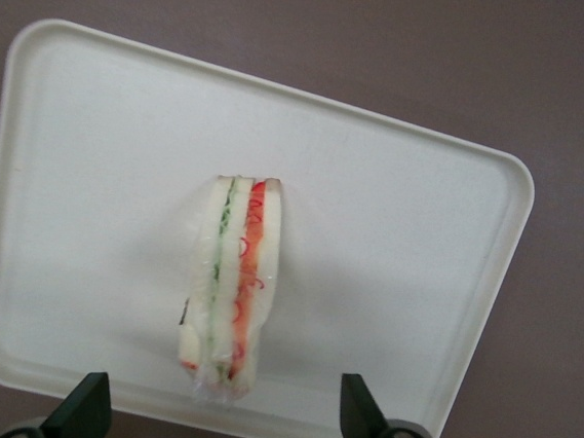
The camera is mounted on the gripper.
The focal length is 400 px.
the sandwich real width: 5 cm
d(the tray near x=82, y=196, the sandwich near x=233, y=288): 14 cm
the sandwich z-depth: 23 cm
